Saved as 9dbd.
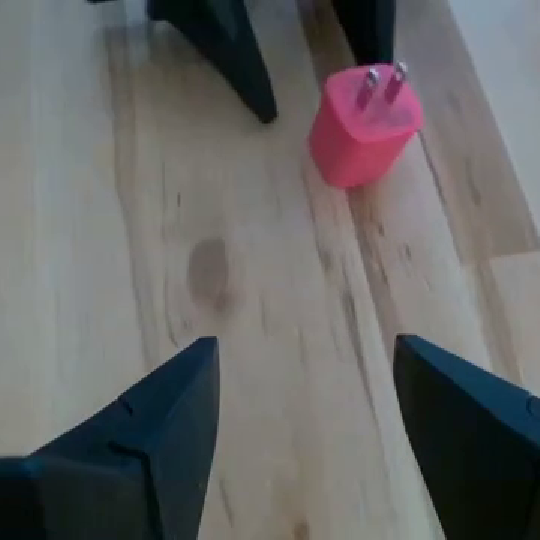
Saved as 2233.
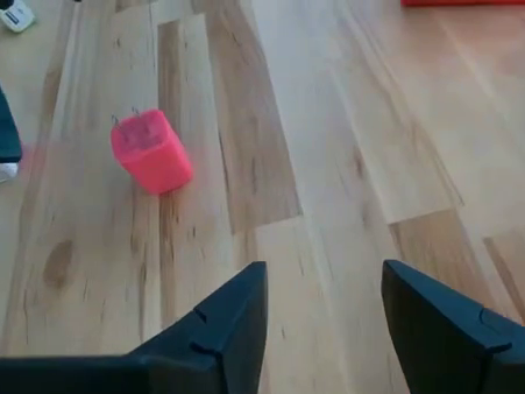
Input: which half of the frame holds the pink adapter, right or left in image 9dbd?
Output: right
